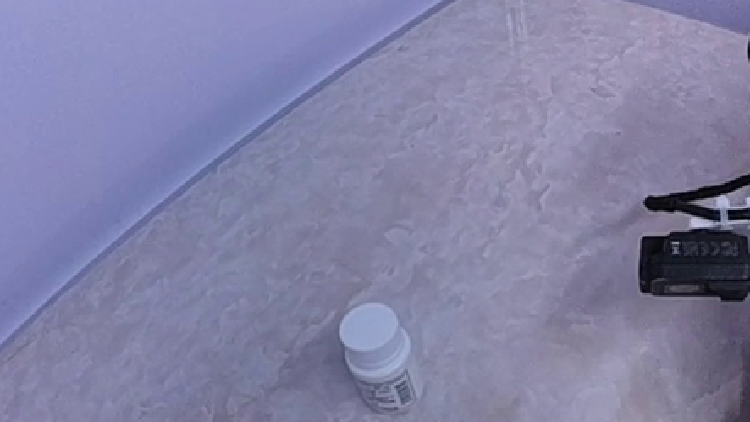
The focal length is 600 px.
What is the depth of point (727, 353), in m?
0.285
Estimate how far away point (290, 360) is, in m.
0.356
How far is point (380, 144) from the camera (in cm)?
47.4
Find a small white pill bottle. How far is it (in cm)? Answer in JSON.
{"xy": [376, 343], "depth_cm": 27.5}
